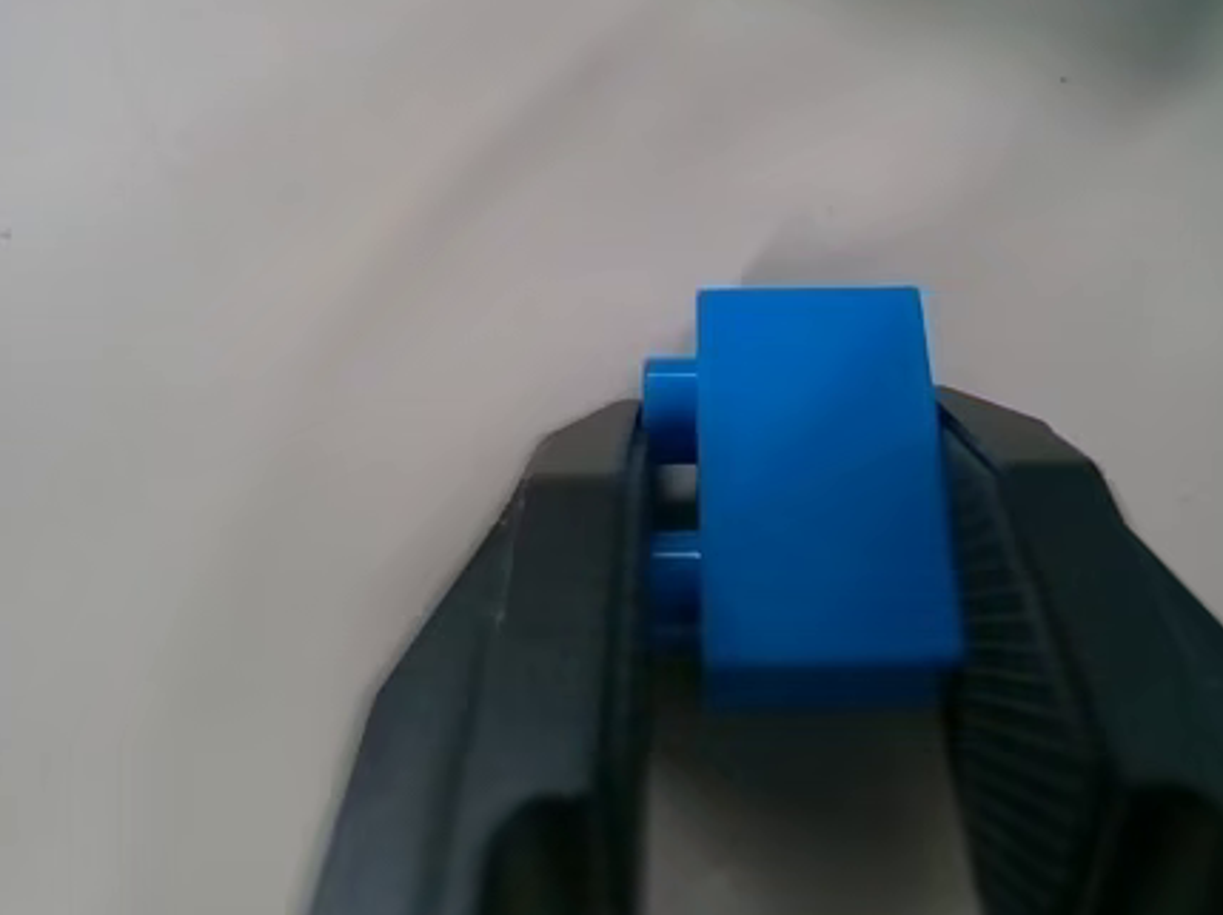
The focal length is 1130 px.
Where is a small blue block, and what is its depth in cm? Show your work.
Pixel: (808, 497)
Opposite edges: (797, 290), (804, 706)
Span in pixels = sqrt((804 - 797)^2 + (706 - 290)^2) = 416 px
Actual span: about 3.2 cm
Depth = focal length * actual span / span in pixels = 1130 * 3.2 / 416 = 8.7 cm
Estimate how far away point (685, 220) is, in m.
0.116
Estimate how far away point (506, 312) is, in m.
0.109
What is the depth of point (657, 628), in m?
0.083
